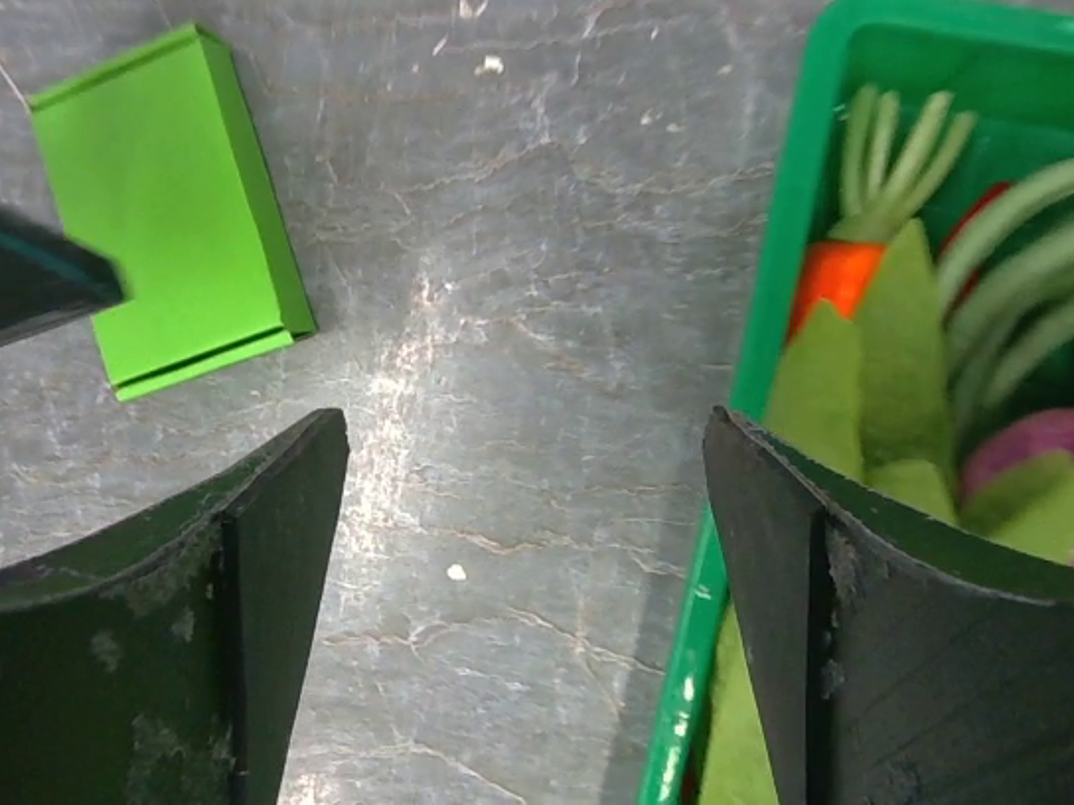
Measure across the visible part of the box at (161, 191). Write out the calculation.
Physical size ≈ 12.9 cm
Edge pixels: (120, 56), (216, 367)
Size in pixels = sqrt((216 - 120)^2 + (367 - 56)^2) = 325 px
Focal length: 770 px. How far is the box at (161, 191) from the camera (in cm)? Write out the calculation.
Distance = focal length * physical size / size in pixels = 770 * 12.9 / 325 = 30.6 cm
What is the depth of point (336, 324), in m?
0.32
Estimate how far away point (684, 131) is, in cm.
29.2
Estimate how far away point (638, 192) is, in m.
0.29
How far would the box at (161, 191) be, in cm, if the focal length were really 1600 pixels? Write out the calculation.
Distance = focal length * physical size / size in pixels = 1600 * 12.9 / 325 = 63.5 cm
